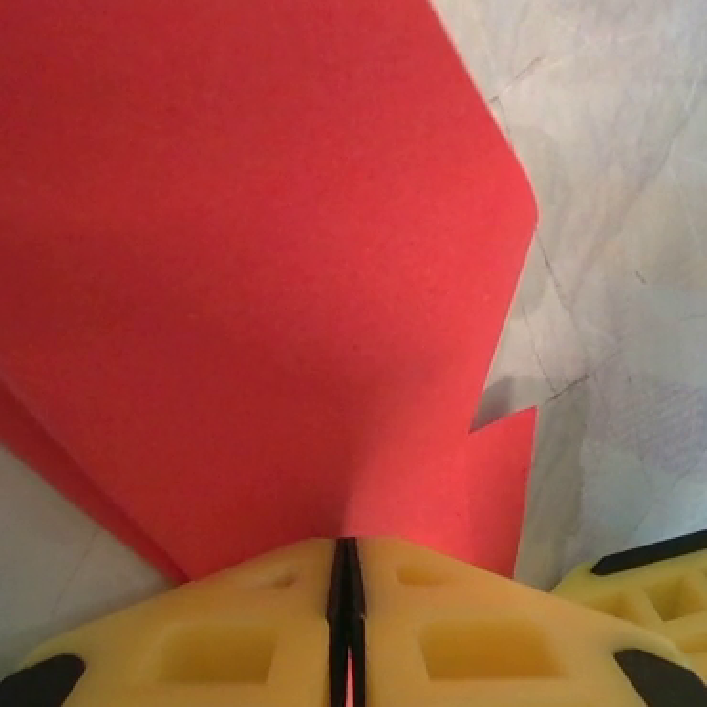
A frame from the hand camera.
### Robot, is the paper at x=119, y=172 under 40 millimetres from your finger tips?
no

